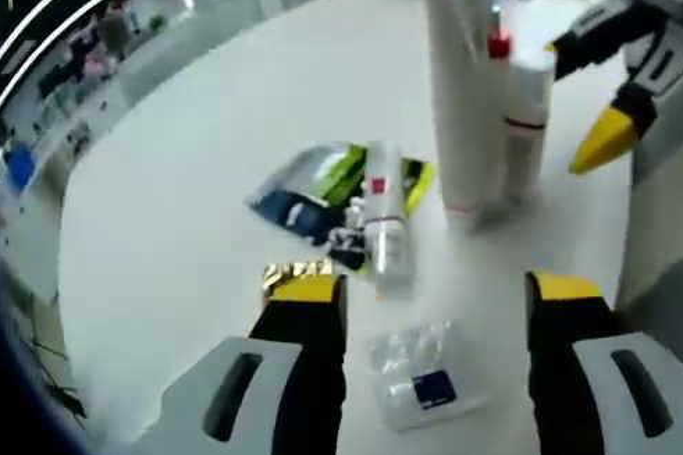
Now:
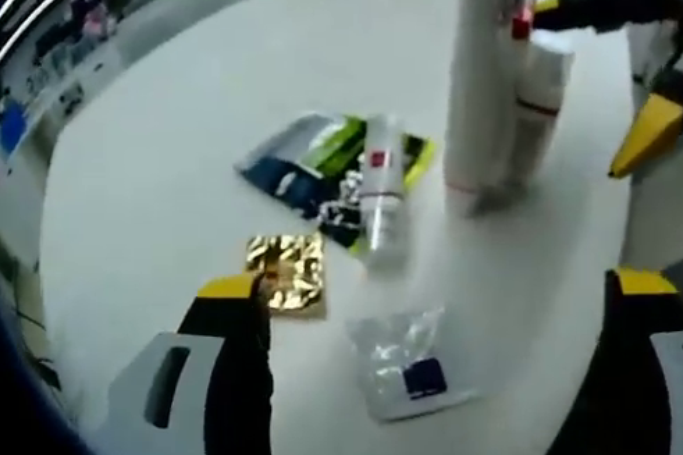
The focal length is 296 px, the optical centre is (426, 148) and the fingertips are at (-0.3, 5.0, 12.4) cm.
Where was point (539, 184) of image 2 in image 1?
[535, 197]
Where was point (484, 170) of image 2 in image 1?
[479, 189]
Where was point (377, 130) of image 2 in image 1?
[376, 157]
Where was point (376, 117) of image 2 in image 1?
[374, 144]
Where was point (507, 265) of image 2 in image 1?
[509, 277]
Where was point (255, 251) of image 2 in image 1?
[270, 279]
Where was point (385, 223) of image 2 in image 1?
[389, 246]
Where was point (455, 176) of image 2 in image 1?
[451, 197]
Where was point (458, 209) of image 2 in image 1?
[458, 228]
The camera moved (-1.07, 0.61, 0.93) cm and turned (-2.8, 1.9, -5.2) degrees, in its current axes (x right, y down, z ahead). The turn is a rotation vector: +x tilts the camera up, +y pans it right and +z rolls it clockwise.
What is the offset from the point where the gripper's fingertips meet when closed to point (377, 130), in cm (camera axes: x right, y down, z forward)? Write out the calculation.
Same point in image 1: (376, 157)
Lens distortion: small
With the camera's turn undone = (376, 157) rotated by (2.8, -1.9, 5.2) degrees = (366, 138)
Disparity in x = 366 − 377 = -11 px
Pixels from centre = 366 − 426 = -60 px
Depth = (focal length × move right − pixels from centre × move ahead) ÷ disparity = (296 × (-1.07) − (-60) × 0.93) ÷ (-11) = (-316.72 − (-55.8)) ÷ (-11) = -260.92 ÷ (-11) = 23.7 cm
Right of the camera = (x − centre x) × depth ÷ focal length = (377 − 426) × 23.7 ÷ 296 = -3.9 cm
Down from the camera = (y − centre y) × depth ÷ focal length = (130 − 148) × 23.7 ÷ 296 = -1.4 cm
Offset = (right, down, depth) − fingertips = (-3.9, -1.4, 23.7) − (-0.3, 5.0, 12.4) = (-3.6, -6.4, 11.3) cm
Is that point where the fingertips would close? no
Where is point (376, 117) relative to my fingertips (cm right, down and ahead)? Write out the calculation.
Same point in image 1: (374, 144)
Lens distortion: small
With the camera's turn undone = (374, 144) rotated by (2.8, -1.9, 5.2) degrees = (365, 124)
Disparity in x = 365 − 376 = -11 px
Pixels from centre = 365 − 426 = -61 px
Depth = (focal length × move right − pixels from centre × move ahead) ÷ disparity = (296 × (-1.07) − (-61) × 0.93) ÷ (-11) = (-316.72 − (-56.73)) ÷ (-11) = -259.99 ÷ (-11) = 23.6 cm
Right of the camera = (x − centre x) × depth ÷ focal length = (376 − 426) × 23.6 ÷ 296 = -4.0 cm
Down from the camera = (y − centre y) × depth ÷ focal length = (117 − 148) × 23.6 ÷ 296 = -2.5 cm
Offset = (right, down, depth) − fingertips = (-4.0, -2.5, 23.6) − (-0.3, 5.0, 12.4) = (-3.7, -7.5, 11.2) cm
Is that point where the fingertips would close? no
